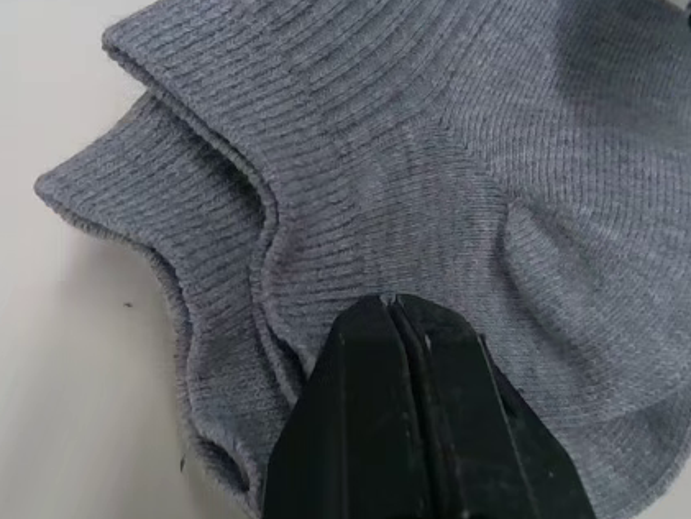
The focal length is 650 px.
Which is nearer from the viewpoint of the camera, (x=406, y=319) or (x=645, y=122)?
(x=406, y=319)

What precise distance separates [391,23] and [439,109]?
17 millimetres

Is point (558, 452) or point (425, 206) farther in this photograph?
point (425, 206)

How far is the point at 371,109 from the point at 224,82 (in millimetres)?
26

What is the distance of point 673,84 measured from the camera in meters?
0.124

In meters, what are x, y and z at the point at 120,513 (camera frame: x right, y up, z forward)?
(-0.037, -0.042, 0.106)

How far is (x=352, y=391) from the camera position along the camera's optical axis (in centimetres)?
6.8

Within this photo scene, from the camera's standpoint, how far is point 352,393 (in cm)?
6.8

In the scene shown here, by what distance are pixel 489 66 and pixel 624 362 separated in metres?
0.056

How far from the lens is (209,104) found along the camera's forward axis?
8.9 cm

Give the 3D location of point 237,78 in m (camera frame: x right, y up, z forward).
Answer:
(-0.015, 0.026, 0.092)

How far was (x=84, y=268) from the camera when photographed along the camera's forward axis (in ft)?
0.410

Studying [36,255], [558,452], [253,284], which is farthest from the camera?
[36,255]

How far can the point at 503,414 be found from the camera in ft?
0.218

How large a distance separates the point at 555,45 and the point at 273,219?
0.069m

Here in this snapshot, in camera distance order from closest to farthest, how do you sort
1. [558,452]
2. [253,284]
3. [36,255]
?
[558,452], [253,284], [36,255]

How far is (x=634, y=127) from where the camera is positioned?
0.383 ft

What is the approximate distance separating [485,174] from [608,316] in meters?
0.031

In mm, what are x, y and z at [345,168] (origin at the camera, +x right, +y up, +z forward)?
(0, 14, 101)

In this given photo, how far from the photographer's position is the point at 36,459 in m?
0.112

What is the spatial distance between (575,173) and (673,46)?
0.135 ft

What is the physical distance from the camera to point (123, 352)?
0.116m
